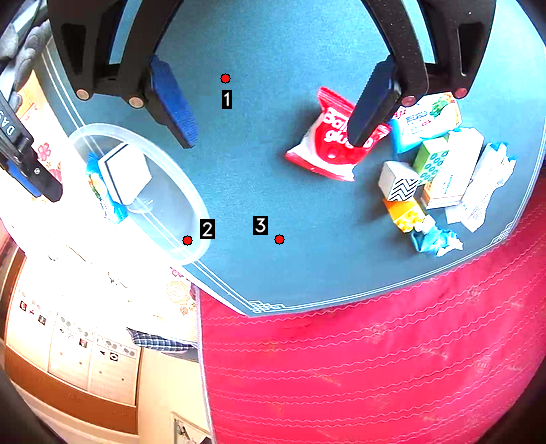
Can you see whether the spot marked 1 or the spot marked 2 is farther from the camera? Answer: the spot marked 2
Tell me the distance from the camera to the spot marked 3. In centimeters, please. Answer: ~27.9cm
